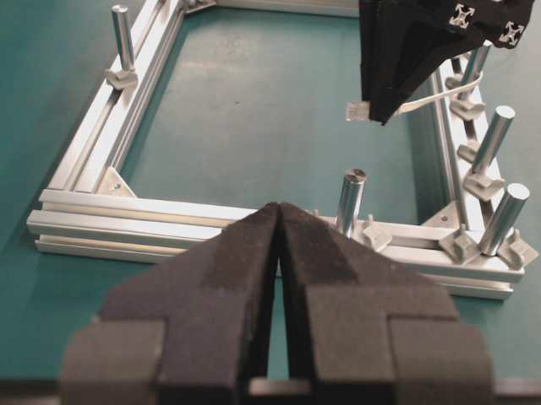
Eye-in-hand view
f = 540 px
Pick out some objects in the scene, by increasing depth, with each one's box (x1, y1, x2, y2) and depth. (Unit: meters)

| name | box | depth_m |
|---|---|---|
| silver metal peg | [479, 183, 530, 256] | 0.292 |
| silver metal peg | [336, 169, 366, 237] | 0.308 |
| silver metal peg | [472, 105, 516, 174] | 0.329 |
| aluminum frame | [27, 0, 525, 300] | 0.344 |
| silver metal peg | [457, 40, 492, 100] | 0.402 |
| silver metal peg | [112, 5, 135, 71] | 0.406 |

